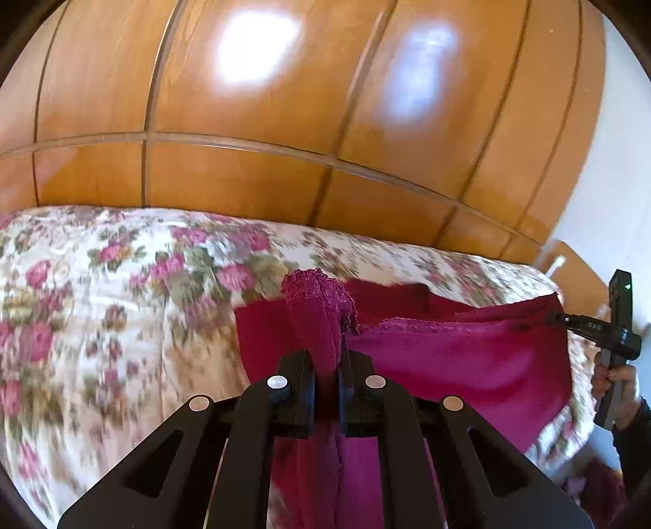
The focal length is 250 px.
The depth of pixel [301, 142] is 46.2 centimetres.
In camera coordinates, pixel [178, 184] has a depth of 44.7 centimetres.
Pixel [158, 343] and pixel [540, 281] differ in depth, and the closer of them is pixel [158, 343].
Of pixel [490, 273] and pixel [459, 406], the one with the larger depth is pixel [490, 273].
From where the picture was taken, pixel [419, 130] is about 48.5 centimetres away.
